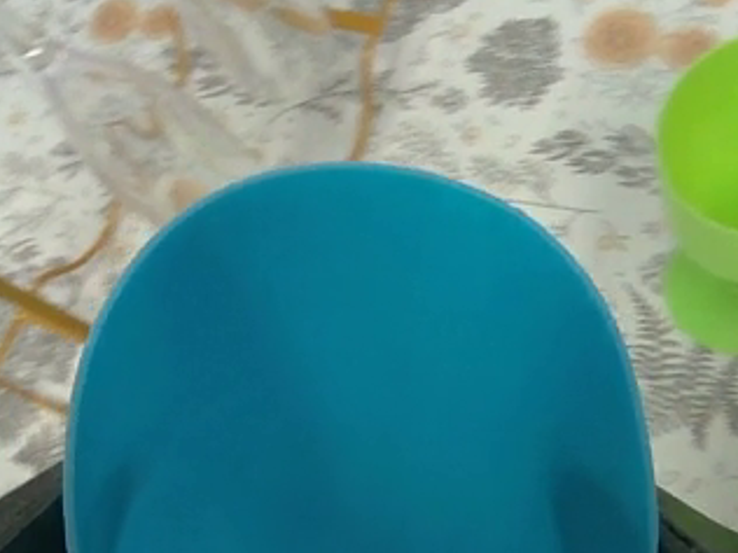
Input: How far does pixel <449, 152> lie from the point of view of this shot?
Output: ~22.0 in.
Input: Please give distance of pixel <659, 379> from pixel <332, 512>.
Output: ~14.1 in.
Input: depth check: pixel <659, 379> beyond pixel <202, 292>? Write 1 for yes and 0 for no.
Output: 1
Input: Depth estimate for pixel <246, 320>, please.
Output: ~5.7 in.
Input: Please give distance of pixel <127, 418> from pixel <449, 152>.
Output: ~17.6 in.
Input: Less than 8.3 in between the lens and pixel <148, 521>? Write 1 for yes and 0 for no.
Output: 1
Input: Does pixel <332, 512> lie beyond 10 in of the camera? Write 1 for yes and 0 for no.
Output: 0
